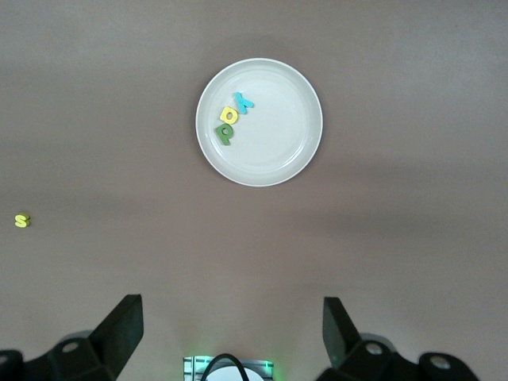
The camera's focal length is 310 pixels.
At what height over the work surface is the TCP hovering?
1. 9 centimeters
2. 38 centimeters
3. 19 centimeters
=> 2.
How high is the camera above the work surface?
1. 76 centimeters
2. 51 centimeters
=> 2.
